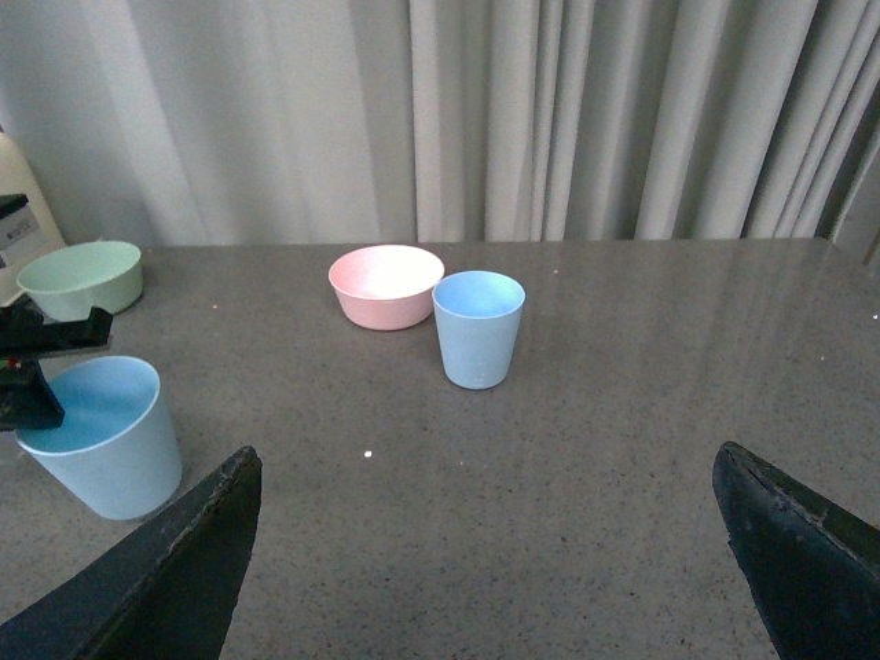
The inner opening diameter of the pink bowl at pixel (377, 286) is 4.7 in.
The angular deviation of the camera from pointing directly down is 57°.
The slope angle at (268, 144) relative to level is 86°.
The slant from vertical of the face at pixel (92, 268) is 54°.
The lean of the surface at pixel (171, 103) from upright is 2°.
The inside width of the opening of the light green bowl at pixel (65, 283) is 4.8 in.
